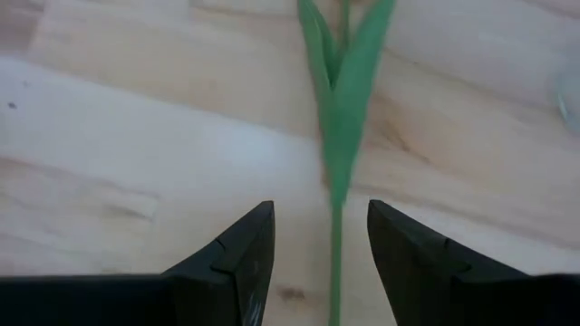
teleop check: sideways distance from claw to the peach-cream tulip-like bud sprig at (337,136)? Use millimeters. 11 millimeters right.
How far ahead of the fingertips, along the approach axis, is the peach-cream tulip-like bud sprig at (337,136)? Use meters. About 0.048 meters.
